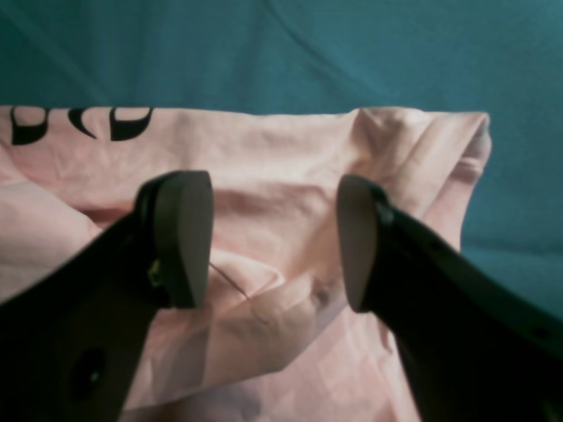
Estimate the camera's range to the tablecloth near (541, 88). Measure in millimetres.
208mm
Estimate the camera's range to the spot at (414, 96). Measure in millimetres.
208mm
Estimate the camera's range to the spot at (177, 268). Measure in millimetres.
83mm
Estimate the camera's range to the spot at (166, 95). Measure in millimetres.
217mm
Estimate the camera's range to the spot at (512, 184). Measure in millimetres.
197mm
Estimate the camera's range to the spot at (250, 106). Measure in millimetres.
212mm
Could you tell me how far apart the tablecloth near (541, 88) and the spot at (250, 106) really are in millimetres?
186mm
Need depth of the spot at (178, 283) from the camera. Measure in millimetres.
86mm
